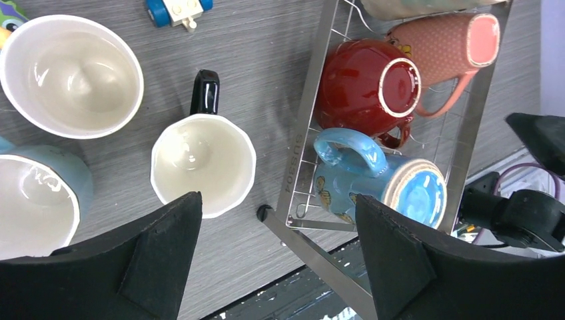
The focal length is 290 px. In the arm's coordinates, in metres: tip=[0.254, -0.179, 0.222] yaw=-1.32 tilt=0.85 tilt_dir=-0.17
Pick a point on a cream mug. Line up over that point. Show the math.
Cream mug: at (71, 76)
Going straight down, the gripper lands at: (219, 165)
Offset right in the picture ≈ -0.122 m
Offset up in the picture ≈ 0.083 m
Picture right, in the arm's axes = (cos(yaw), sin(yaw)) = (cos(-1.32), sin(-1.32)) = (0.248, -0.969)
Picture up, in the arm's axes = (-sin(yaw), cos(yaw)) = (0.969, 0.248)
Move = offset right * picture right + offset up * picture up = -0.122 * (0.248, -0.969) + 0.083 * (0.969, 0.248) = (0.050, 0.139) m
Target = tip + move = (0.254, -0.179) + (0.050, 0.139) = (0.304, -0.040) m
Length of the move = sqrt(0.050^2 + 0.139^2) = 0.148 m
Lined up before the move (within 0.02 m)? 0.148 >= 0.02, so no
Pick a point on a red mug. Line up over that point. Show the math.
Red mug: at (370, 90)
Going straight down, the gripper lands at: (219, 165)
Offset right in the picture ≈ 0.130 m
Offset up in the picture ≈ 0.070 m
Picture right, in the arm's axes = (cos(yaw), sin(yaw)) = (cos(-1.32), sin(-1.32)) = (0.248, -0.969)
Picture up, in the arm's axes = (-sin(yaw), cos(yaw)) = (0.969, 0.248)
Move = offset right * picture right + offset up * picture up = 0.130 * (0.248, -0.969) + 0.070 * (0.969, 0.248) = (0.100, -0.109) m
Target = tip + move = (0.254, -0.179) + (0.100, -0.109) = (0.354, -0.288) m
Length of the move = sqrt(0.100^2 + (-0.109)^2) = 0.148 m
Lined up before the move (within 0.02 m)? 0.148 >= 0.02, so no
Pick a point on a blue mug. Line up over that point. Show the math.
Blue mug: at (403, 180)
Going straight down, the gripper lands at: (219, 165)
Offset right in the picture ≈ 0.138 m
Offset up in the picture ≈ -0.010 m
Picture right, in the arm's axes = (cos(yaw), sin(yaw)) = (cos(-1.32), sin(-1.32)) = (0.248, -0.969)
Picture up, in the arm's axes = (-sin(yaw), cos(yaw)) = (0.969, 0.248)
Move = offset right * picture right + offset up * picture up = 0.138 * (0.248, -0.969) + (-0.010) * (0.969, 0.248) = (0.025, -0.136) m
Target = tip + move = (0.254, -0.179) + (0.025, -0.136) = (0.279, -0.315) m
Length of the move = sqrt(0.025^2 + (-0.136)^2) = 0.138 m
Lined up before the move (within 0.02 m)? 0.138 >= 0.02, so no
